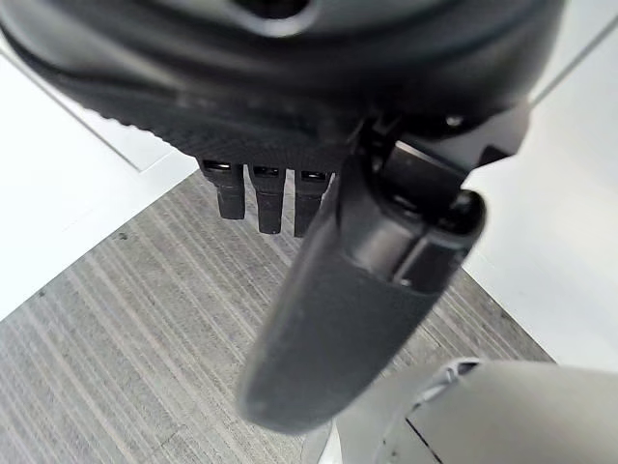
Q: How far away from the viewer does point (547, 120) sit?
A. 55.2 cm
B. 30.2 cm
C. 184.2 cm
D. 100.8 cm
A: B
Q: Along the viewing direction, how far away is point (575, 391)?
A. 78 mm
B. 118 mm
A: B
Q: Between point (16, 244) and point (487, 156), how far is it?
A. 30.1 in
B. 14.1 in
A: A
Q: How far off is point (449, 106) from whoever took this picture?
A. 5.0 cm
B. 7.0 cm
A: A
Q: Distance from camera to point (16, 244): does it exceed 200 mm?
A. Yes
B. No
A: A
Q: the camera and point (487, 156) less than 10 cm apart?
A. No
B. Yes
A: B
